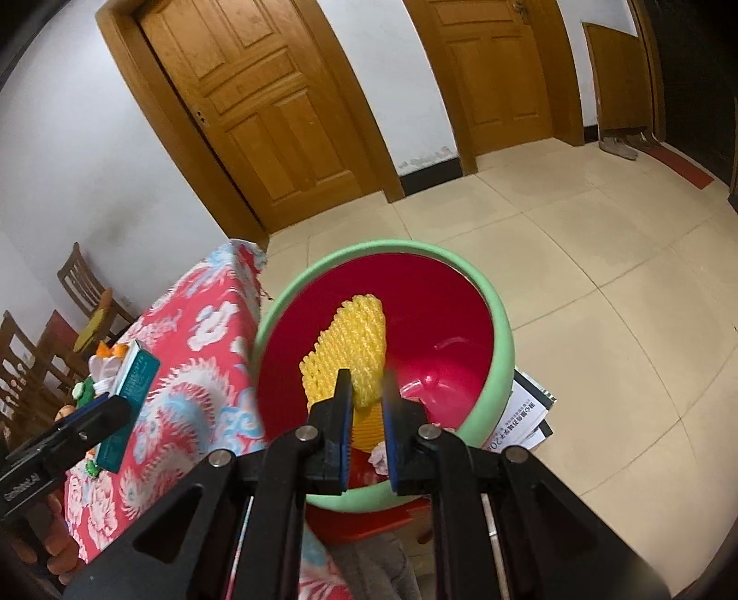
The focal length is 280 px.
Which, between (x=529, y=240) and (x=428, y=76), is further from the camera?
(x=428, y=76)

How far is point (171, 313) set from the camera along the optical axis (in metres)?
0.360

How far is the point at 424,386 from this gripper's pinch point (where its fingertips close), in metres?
0.322

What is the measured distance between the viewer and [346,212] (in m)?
1.568

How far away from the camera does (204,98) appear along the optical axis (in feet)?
3.538

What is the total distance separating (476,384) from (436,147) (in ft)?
4.263

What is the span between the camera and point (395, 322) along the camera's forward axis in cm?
35.6

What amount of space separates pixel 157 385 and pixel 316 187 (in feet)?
5.027

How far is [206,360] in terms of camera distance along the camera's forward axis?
0.243 m

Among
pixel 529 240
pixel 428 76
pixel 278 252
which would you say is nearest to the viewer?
pixel 529 240

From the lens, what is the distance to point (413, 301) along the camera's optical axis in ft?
1.054

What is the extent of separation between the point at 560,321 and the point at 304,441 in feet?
2.742

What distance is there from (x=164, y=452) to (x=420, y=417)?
0.799 ft

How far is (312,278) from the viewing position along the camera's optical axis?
30.8 cm

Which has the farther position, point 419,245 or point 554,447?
point 554,447

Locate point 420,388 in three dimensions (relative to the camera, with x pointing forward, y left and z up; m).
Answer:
(0.424, -0.085, -0.130)

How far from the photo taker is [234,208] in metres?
1.465

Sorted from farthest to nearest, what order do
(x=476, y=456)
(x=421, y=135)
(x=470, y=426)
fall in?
(x=421, y=135), (x=470, y=426), (x=476, y=456)

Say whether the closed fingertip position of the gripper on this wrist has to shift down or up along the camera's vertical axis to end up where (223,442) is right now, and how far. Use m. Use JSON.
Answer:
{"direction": "down", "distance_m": 0.063}

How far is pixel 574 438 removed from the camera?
471mm

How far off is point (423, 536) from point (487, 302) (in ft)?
1.897

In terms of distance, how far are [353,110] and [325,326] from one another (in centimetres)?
119.6

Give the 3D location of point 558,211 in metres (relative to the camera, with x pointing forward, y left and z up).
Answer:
(0.952, -0.816, 0.395)

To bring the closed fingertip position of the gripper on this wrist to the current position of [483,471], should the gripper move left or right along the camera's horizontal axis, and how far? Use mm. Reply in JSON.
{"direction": "right", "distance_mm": 32}

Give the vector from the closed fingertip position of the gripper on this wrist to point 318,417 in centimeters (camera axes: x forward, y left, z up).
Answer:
(-3.9, 1.7, -0.1)

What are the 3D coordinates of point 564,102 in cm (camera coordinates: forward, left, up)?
(109.3, -124.5, 126.6)

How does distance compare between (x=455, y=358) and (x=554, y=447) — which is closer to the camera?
(x=455, y=358)
